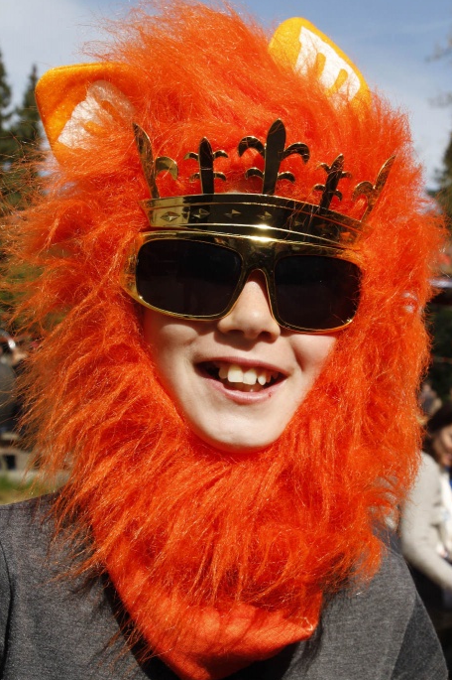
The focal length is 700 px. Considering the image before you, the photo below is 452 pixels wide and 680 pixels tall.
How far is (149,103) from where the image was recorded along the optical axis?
1170mm

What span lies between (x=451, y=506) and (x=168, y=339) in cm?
309

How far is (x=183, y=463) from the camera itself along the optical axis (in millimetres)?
1149

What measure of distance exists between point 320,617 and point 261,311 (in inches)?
22.2

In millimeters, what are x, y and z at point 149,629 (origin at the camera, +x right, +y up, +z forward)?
(-116, -437, 1053)

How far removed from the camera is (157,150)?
1161 mm

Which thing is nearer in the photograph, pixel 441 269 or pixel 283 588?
pixel 283 588

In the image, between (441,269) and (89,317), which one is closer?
(89,317)

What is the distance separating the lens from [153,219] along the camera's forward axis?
114cm

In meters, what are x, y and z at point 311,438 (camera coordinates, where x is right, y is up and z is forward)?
(0.15, -0.17, 1.20)

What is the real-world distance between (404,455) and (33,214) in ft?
2.62

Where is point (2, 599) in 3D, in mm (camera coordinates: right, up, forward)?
(-344, -398, 1071)

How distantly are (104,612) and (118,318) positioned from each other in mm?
474

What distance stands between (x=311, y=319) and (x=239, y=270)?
0.15 metres

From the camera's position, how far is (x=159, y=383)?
118 centimetres

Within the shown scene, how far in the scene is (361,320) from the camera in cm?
122

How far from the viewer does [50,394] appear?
121cm

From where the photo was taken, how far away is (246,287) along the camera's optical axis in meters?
1.12

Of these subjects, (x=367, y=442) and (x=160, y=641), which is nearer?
(x=160, y=641)

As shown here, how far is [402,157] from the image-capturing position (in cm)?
129

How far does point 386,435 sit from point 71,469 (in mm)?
552
